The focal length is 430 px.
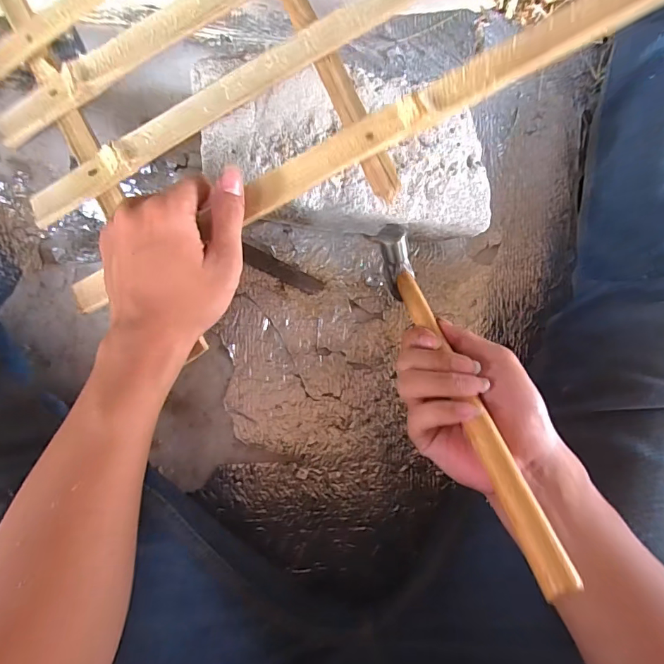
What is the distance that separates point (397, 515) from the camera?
0.43 meters

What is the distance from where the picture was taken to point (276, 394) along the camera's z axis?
41.3 cm

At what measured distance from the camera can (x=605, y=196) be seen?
40.3 centimetres

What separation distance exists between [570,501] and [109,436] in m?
0.28

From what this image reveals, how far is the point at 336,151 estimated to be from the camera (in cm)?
28.3

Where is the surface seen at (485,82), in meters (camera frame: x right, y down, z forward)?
(0.094, -0.152, 0.265)

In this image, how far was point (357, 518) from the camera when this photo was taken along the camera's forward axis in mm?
424

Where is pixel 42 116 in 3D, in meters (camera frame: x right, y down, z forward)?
(-0.227, -0.169, 0.341)

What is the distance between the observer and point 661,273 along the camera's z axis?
355mm

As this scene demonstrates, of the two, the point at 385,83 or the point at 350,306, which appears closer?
the point at 385,83

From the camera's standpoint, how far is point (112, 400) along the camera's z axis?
261 mm

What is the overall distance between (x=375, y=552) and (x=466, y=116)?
402mm

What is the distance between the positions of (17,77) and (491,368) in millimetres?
451

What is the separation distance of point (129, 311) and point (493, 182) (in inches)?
14.19

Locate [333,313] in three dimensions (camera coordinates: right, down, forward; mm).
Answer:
(2, -18, 422)

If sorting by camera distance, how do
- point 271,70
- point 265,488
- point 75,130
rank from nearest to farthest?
point 271,70 < point 75,130 < point 265,488

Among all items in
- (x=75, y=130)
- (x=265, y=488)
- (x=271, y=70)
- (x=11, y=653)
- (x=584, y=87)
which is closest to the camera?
(x=11, y=653)

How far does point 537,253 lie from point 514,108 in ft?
0.49

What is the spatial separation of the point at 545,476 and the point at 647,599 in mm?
87

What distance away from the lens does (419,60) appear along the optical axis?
434 mm

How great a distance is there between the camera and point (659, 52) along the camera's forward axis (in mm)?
415

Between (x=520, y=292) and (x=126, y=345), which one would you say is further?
(x=520, y=292)
